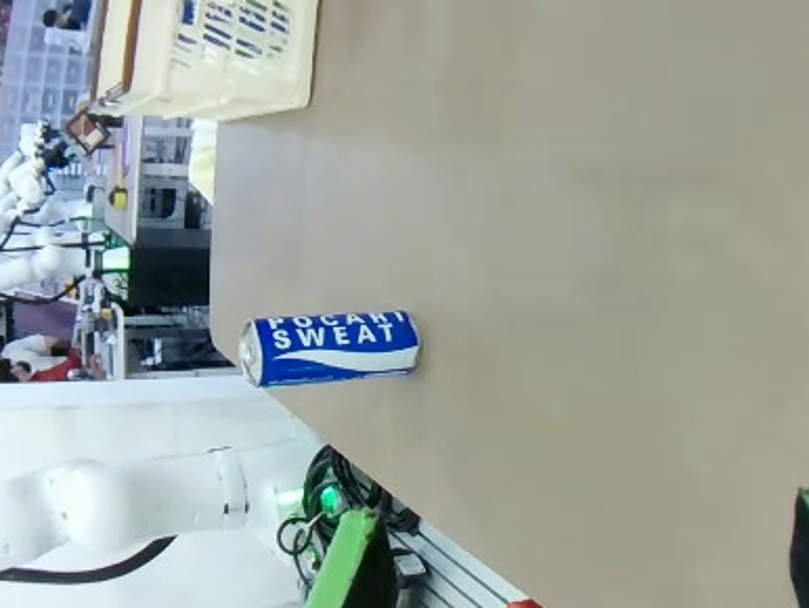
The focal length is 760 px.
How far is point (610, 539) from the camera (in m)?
0.40
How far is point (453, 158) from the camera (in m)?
0.53
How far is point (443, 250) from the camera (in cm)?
53.6
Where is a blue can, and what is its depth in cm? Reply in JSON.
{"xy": [330, 349], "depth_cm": 50.6}
